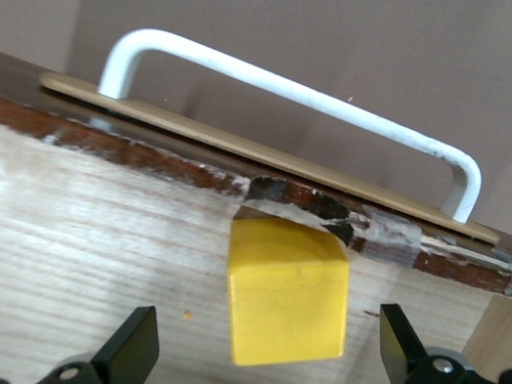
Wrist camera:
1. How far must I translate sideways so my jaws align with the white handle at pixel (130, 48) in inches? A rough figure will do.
2 left
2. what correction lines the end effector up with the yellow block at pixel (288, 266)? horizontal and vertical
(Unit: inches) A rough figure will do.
0 right and 1 up
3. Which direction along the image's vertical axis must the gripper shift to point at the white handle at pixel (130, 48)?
up
